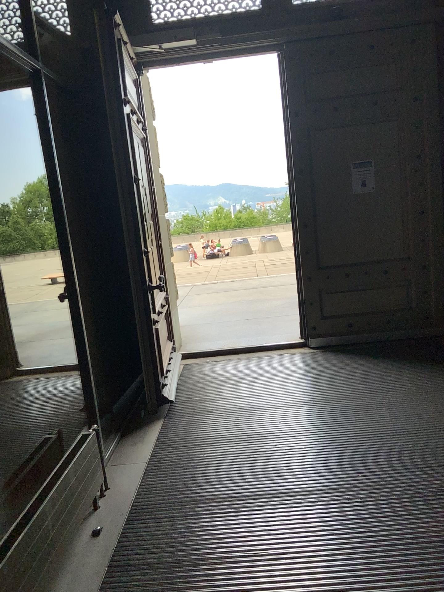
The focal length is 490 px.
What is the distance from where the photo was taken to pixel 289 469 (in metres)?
2.74

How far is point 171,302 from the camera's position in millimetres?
4934

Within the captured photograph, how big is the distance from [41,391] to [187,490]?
160cm

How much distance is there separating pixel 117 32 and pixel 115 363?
2.61 meters

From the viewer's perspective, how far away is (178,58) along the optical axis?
14.6 ft

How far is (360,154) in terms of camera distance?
15.4ft

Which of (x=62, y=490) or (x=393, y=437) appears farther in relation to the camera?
(x=393, y=437)

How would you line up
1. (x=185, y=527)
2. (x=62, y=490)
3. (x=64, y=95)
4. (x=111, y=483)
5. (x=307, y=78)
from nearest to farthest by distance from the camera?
(x=62, y=490)
(x=185, y=527)
(x=111, y=483)
(x=64, y=95)
(x=307, y=78)

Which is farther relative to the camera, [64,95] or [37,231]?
[64,95]

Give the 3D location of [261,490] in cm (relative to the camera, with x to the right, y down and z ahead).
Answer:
(20, 102, 257)

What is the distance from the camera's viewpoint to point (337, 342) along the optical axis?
492 centimetres

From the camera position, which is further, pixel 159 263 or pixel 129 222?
pixel 159 263

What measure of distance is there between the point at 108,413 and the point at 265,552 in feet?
5.81

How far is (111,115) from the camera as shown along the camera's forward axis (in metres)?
3.40

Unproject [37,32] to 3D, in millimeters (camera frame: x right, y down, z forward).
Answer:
(-1001, -1410, 2652)

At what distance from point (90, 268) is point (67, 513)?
7.35 ft

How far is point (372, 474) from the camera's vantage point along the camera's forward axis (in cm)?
259

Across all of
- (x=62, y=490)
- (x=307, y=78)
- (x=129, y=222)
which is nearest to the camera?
(x=62, y=490)

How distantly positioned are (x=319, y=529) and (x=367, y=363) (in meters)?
2.32

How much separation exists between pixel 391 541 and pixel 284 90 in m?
3.97

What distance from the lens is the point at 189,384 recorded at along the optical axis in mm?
4277

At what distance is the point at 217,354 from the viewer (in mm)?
4961

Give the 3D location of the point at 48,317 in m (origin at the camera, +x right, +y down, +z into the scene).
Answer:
(-1.27, 0.16, 3.60)
